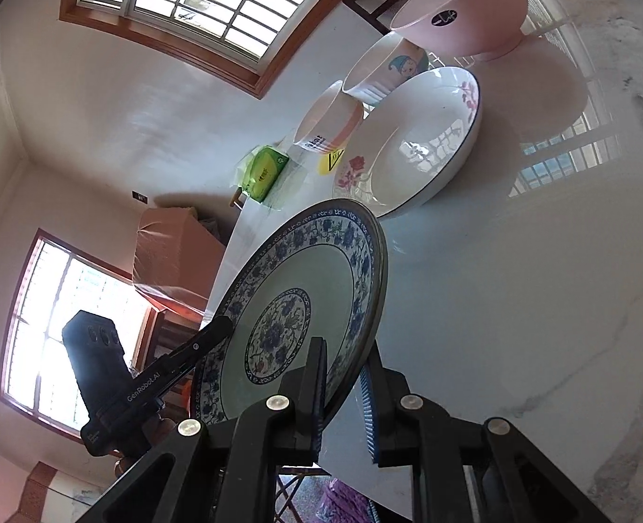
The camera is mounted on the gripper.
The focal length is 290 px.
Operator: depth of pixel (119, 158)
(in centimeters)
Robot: Maybe 202.3 centimetres.
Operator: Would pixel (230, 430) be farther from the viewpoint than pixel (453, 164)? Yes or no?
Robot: No.
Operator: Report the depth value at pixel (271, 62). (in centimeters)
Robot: The camera is 114.2 centimetres from pixel (271, 62).
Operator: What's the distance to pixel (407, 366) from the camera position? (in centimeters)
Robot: It's about 16.2 centimetres away.
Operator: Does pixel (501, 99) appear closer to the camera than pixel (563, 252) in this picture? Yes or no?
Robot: No.
